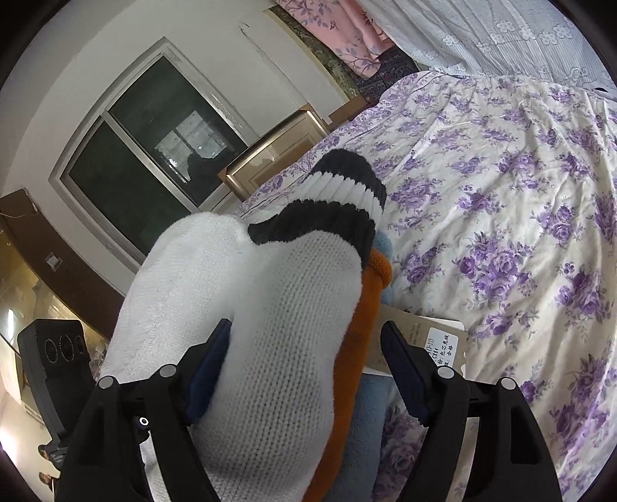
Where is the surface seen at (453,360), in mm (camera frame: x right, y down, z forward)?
(112, 76, 150)

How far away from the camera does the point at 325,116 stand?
1.244 m

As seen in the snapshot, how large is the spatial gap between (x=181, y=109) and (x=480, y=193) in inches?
59.21

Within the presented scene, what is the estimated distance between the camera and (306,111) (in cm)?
114.3

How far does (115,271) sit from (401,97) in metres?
1.709

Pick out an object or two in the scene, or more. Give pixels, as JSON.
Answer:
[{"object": "cardboard tag", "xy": [428, 343]}, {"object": "striped cuff", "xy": [335, 201]}, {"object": "dark window", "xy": [154, 165]}, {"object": "orange garment", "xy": [362, 320]}, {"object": "pale blue cloth", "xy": [370, 416]}]

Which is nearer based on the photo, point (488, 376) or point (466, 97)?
point (488, 376)

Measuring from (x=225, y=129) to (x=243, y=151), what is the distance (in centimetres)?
18.2

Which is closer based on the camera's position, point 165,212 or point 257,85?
point 257,85

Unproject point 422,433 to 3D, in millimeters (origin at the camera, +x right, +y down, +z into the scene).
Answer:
(83, 126, 128)

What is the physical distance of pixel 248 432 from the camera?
0.200 feet

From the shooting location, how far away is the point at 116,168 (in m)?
1.013

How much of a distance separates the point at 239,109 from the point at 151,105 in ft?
1.872

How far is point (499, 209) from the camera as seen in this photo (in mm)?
201

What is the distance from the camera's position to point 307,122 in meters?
1.167

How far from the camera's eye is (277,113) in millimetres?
1176

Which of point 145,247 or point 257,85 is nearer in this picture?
point 257,85

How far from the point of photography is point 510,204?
0.633 ft
